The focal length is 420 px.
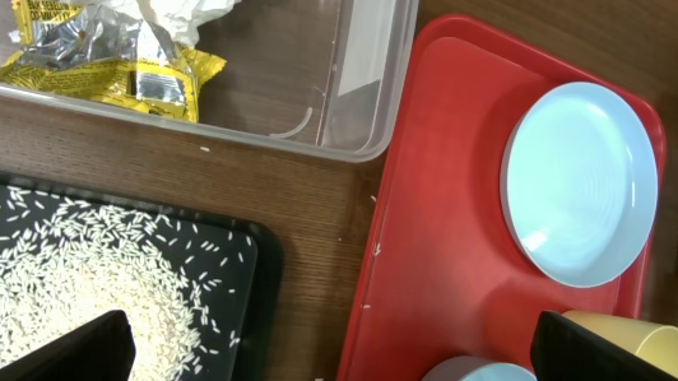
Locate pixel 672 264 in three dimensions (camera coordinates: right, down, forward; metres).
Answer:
(0.358, 0.079, 0.443)

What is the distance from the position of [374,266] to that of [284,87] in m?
0.152

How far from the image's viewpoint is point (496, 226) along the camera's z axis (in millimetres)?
362

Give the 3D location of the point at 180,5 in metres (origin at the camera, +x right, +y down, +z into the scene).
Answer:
(-0.091, -0.106, 0.233)

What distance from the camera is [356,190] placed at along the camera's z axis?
0.320 metres

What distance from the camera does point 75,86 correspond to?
224 millimetres

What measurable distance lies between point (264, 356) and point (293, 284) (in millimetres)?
53

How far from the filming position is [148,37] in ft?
0.749

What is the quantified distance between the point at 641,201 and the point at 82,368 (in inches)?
18.78

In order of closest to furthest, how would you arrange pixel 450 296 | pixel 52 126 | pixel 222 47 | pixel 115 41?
pixel 115 41, pixel 52 126, pixel 222 47, pixel 450 296

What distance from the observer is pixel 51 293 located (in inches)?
9.79

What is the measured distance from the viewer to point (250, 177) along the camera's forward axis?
29.3cm

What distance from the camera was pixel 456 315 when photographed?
349 millimetres

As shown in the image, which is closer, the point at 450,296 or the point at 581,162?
the point at 450,296

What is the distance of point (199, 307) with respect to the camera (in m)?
0.278

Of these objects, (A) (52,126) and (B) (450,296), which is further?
(B) (450,296)

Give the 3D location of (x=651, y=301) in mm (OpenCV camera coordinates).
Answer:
(327, 116, 431)

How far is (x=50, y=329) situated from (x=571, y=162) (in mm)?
433

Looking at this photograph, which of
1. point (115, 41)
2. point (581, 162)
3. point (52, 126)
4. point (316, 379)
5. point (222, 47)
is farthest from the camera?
point (581, 162)

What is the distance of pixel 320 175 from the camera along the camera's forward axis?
311 mm

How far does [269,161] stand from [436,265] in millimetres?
161

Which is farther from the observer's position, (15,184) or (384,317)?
(384,317)

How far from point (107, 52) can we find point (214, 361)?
0.672 ft
